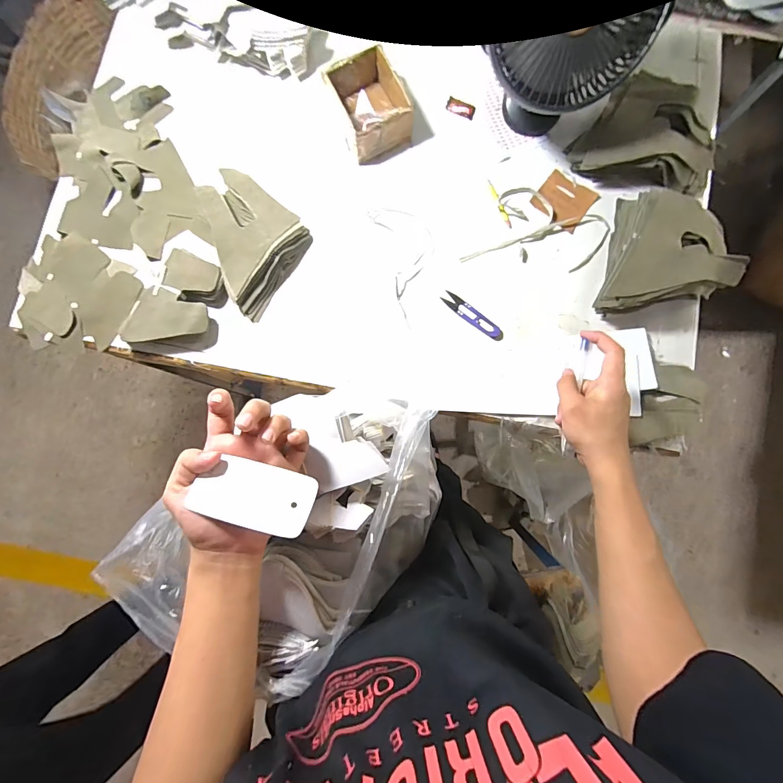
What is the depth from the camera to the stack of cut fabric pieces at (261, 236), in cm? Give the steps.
Opposite edges: (196, 187), (294, 270)
True size parallel to the image plane ≈ 19.5 cm
Apparent size = √((294 − 196)² + (270 − 187)²) = 128 px
Focal length ≈ 370 px
Depth = focal length × true size / apparent size = 370 × 19.5 / 128 = 56.4 cm
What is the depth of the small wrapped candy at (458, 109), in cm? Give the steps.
Opposite edges: (446, 102), (474, 113)
True size parallel to the image plane ≈ 4.9 cm
Apparent size = √((474 − 446)² + (113 − 102)²) = 30 px
Depth = focal length × true size / apparent size = 370 × 4.9 / 30 = 60.4 cm
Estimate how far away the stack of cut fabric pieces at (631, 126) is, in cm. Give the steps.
Opposite edges: (565, 151), (714, 150)
True size parallel to the image plane ≈ 22.2 cm
Apparent size = √((714 − 565)² + (151 − 150)²) = 149 px
Depth = focal length × true size / apparent size = 370 × 22.2 / 149 = 55.1 cm
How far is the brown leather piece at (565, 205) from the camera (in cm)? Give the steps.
Opposite edges: (543, 183), (585, 215)
True size parallel to the image plane ≈ 8.3 cm
Apparent size = √((585 − 543)² + (215 − 183)²) = 53 px
Depth = focal length × true size / apparent size = 370 × 8.3 / 53 = 57.9 cm
